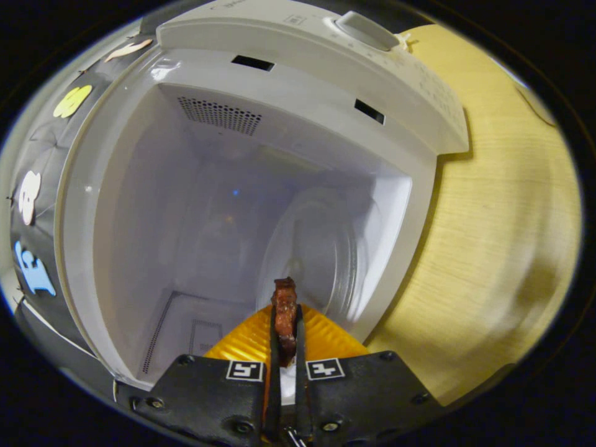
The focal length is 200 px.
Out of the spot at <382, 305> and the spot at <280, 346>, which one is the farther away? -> the spot at <382, 305>
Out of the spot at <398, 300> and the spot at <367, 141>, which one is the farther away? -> the spot at <398, 300>
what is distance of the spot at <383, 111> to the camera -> 10.3 centimetres
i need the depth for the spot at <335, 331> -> 9.6 centimetres
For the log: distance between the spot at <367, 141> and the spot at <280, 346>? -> 14.3 centimetres
